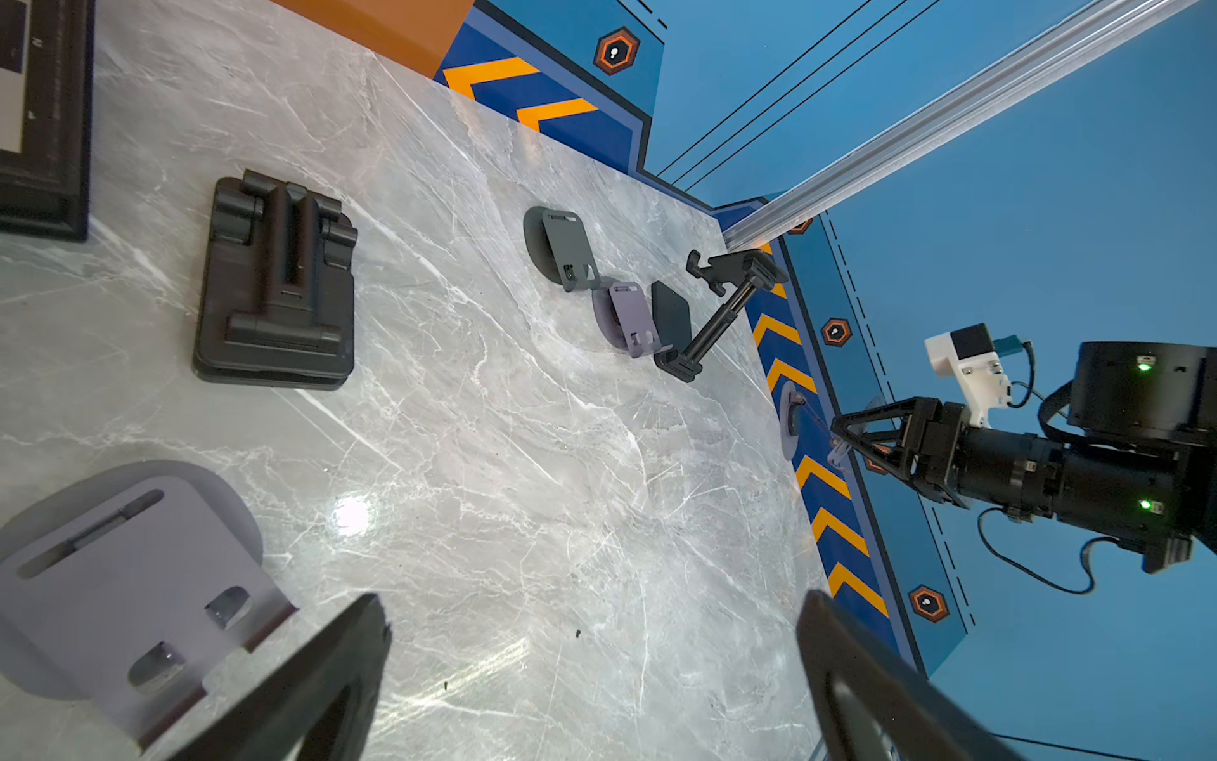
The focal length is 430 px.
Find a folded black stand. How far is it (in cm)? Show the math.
Location: (277, 283)
Endpoints: (271, 385), (286, 181)
Apparent span = √((286 - 271)² + (385 - 181)²) = 205 px
True span ≈ 11.1 cm
Distance from the camera = focal length × true span / apparent span = 430 × 11.1 / 205 = 23.3 cm
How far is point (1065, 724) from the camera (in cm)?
50.9
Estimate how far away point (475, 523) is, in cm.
29.2
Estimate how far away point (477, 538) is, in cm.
28.9
